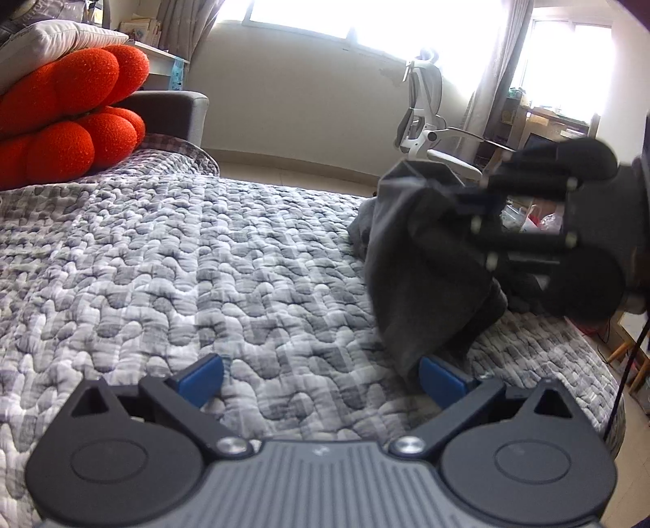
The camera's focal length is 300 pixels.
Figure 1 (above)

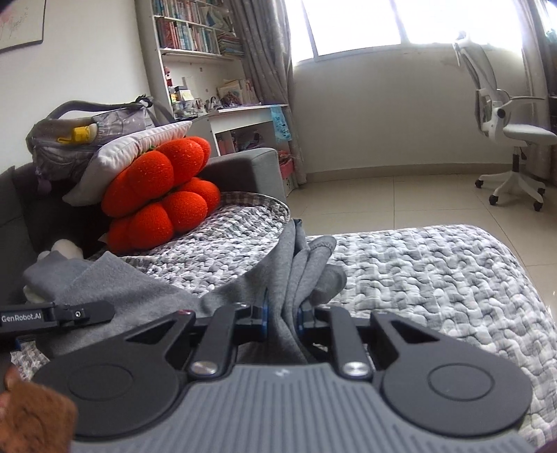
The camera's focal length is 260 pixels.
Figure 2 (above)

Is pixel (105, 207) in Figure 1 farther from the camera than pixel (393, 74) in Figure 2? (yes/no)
No

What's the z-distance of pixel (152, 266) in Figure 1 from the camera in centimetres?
20.3

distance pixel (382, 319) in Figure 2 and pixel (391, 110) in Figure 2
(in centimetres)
212.4

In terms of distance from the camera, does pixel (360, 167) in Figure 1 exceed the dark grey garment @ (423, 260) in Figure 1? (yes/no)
Yes

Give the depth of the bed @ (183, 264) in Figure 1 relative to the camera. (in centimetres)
21.8

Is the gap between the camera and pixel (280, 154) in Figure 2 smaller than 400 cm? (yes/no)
Yes

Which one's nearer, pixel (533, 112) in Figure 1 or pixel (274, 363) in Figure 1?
pixel (274, 363) in Figure 1

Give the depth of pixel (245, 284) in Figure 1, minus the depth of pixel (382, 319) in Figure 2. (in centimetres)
14.0

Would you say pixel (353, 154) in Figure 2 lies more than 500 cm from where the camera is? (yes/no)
No

